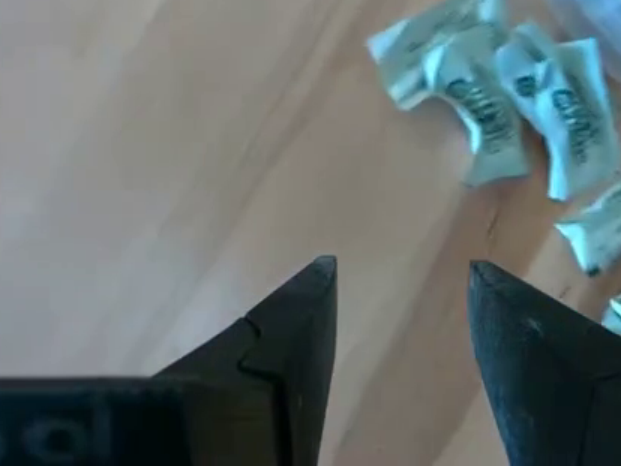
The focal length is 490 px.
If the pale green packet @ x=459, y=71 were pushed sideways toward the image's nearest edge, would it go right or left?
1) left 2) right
2

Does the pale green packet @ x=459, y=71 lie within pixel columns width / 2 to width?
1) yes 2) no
1

